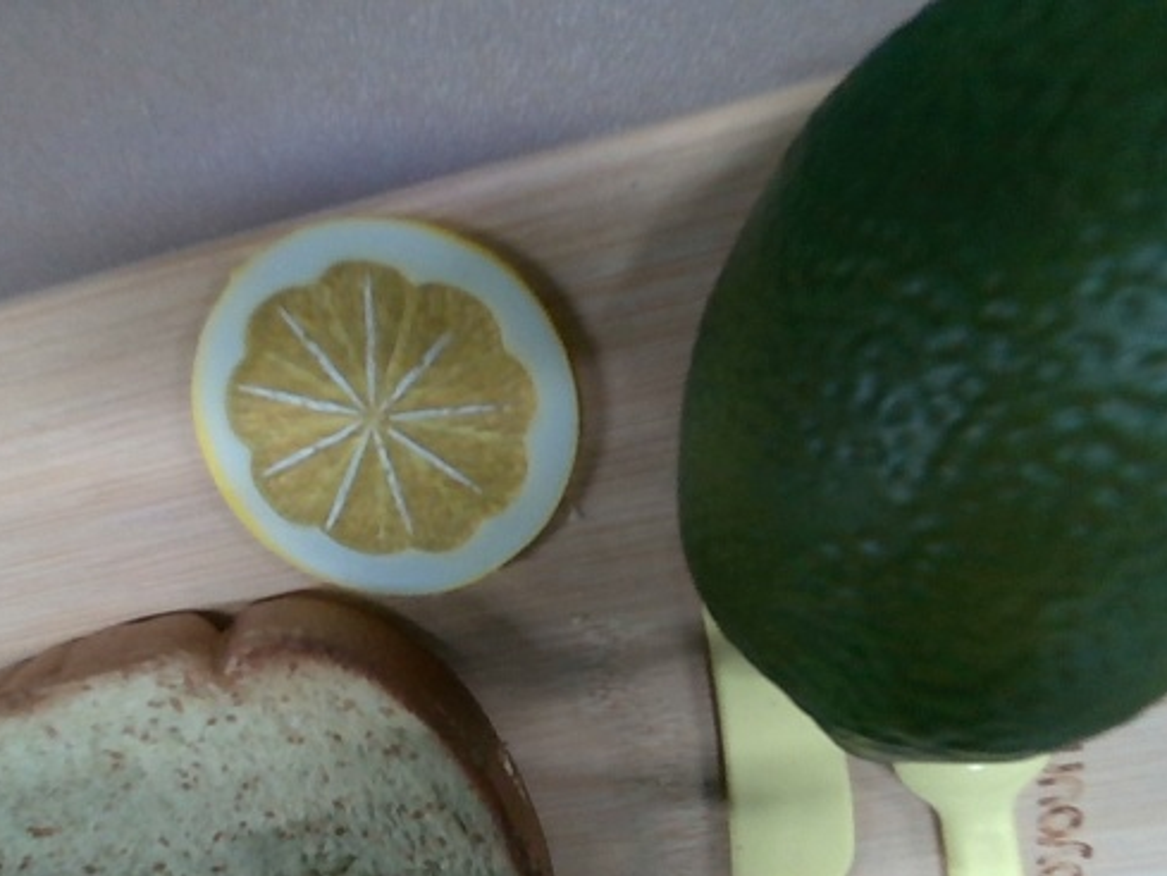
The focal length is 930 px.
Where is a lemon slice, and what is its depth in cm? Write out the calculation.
Pixel: (383, 395)
Edges: (194, 405), (576, 405)
Size in pixels = 576 - 194 = 382 px
Physical size ≈ 5.8 cm
Distance from the camera = focal length × physical size / size in pixels = 930 × 5.8 / 382 = 14.1 cm
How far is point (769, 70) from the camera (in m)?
0.131
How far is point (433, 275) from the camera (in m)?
0.131
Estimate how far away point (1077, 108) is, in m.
0.072
